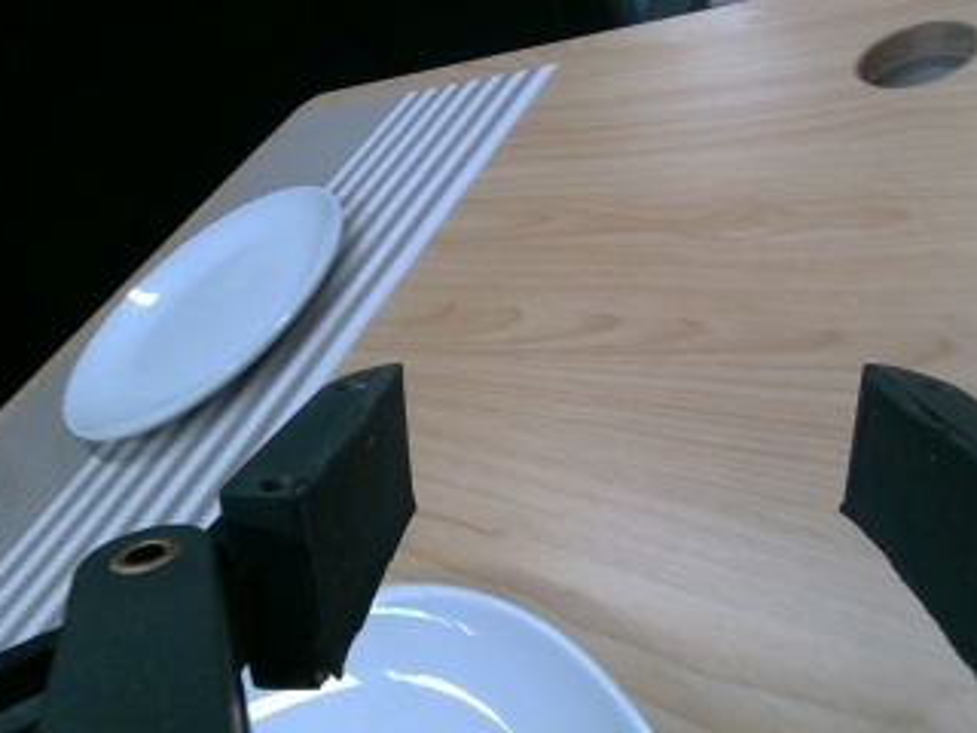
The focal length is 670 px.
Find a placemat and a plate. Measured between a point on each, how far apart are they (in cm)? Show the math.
Placemat: at (44, 496), depth ≈ 37.9 cm
Plate: at (215, 300), depth ≈ 43.3 cm
Gap across the image ≈ 13.7 cm
Depth gap = 43.3 - 37.9 = 5.4 cm
Total distance = sqrt(gap across the image^2 + depth gap^2) = sqrt(13.7^2 + 5.4^2) = 14.7 cm
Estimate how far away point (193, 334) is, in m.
0.417
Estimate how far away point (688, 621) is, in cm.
18.1
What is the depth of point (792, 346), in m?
0.221
